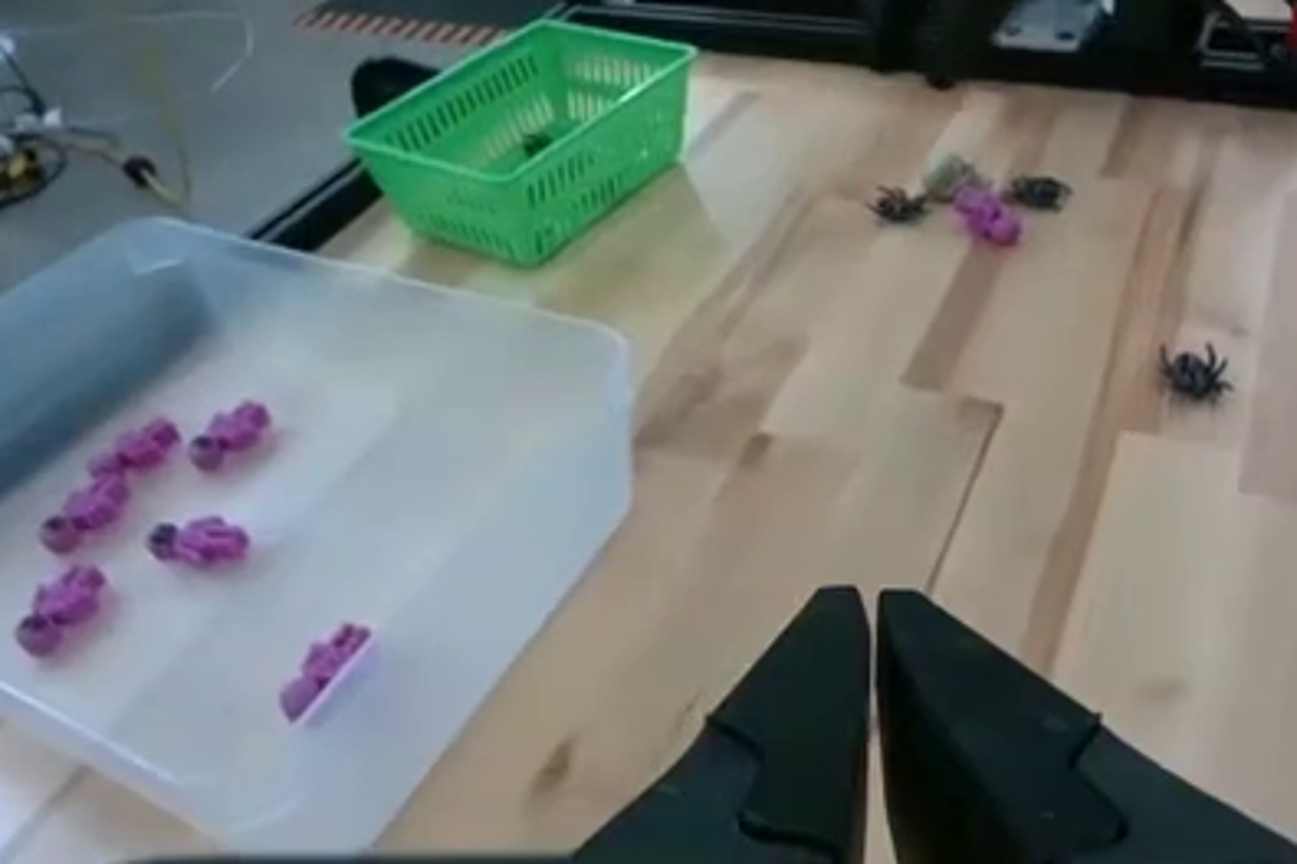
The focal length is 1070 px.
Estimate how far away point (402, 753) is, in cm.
29.9
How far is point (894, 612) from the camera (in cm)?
10.0
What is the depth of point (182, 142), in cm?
259.4
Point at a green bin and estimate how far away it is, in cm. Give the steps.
Pixel: (579, 83)
Edges: (403, 219), (693, 51)
Size in pixels = √((693 − 403)² + (219 − 51)²) = 335 px
Actual size ≈ 17.0 cm
Depth = focal length × actual size / size in pixels = 1070 × 17.0 / 335 = 54.3 cm
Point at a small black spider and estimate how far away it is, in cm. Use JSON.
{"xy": [1193, 372], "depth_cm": 41.2}
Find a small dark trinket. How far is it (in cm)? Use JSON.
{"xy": [1032, 192], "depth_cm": 51.9}
